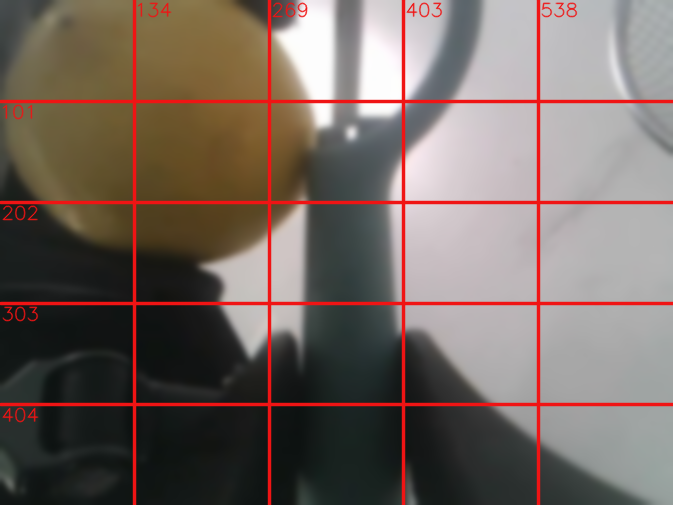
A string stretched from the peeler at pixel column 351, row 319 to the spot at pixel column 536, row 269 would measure 24.2 centimeters.
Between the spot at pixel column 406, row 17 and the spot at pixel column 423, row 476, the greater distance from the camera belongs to the spot at pixel column 406, row 17.
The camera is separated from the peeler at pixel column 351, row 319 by 10.3 centimeters.
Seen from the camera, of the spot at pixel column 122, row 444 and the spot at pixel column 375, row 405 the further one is the spot at pixel column 122, row 444.
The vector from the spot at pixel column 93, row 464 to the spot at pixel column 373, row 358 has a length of 35.6 centimeters.
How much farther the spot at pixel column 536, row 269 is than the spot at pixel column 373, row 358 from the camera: 21.5 centimeters.
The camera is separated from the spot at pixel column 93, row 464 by 38.6 centimeters.
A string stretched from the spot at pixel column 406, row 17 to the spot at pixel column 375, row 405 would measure 47.2 centimeters.
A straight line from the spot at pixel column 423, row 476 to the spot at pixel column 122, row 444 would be 37.1 centimeters long.
